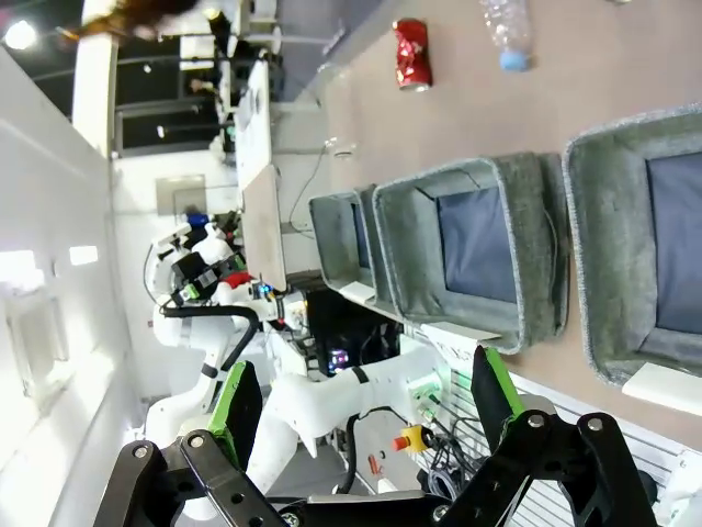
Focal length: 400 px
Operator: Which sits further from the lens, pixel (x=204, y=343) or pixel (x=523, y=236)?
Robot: pixel (x=204, y=343)
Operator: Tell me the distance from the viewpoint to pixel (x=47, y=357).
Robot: About 220.9 cm.
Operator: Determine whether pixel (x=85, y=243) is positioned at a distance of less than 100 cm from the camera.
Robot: no
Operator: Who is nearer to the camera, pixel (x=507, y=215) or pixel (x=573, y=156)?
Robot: Pixel (x=573, y=156) is closer.
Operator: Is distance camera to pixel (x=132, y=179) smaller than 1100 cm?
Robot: yes
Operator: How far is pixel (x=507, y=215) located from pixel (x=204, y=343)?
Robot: roughly 62.4 cm
